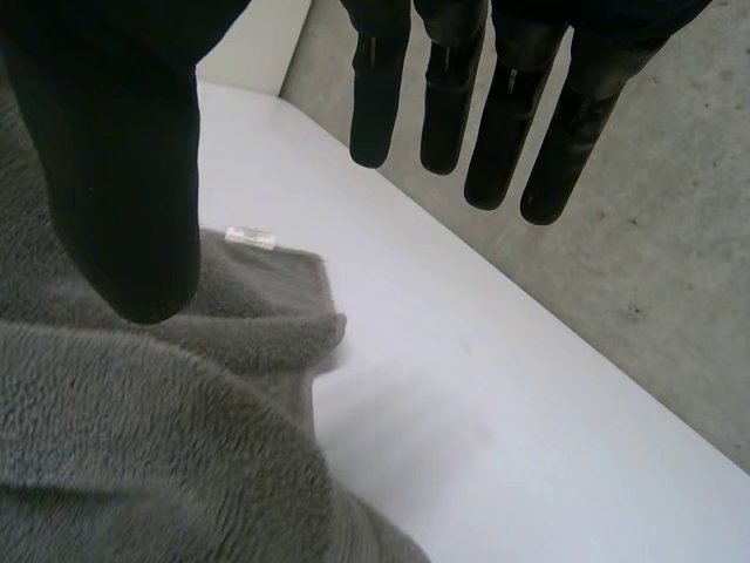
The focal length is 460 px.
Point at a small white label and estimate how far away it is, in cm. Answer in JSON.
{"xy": [249, 235], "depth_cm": 46.5}
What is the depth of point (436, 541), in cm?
28.5
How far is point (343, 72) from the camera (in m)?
0.861
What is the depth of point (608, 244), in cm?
61.8
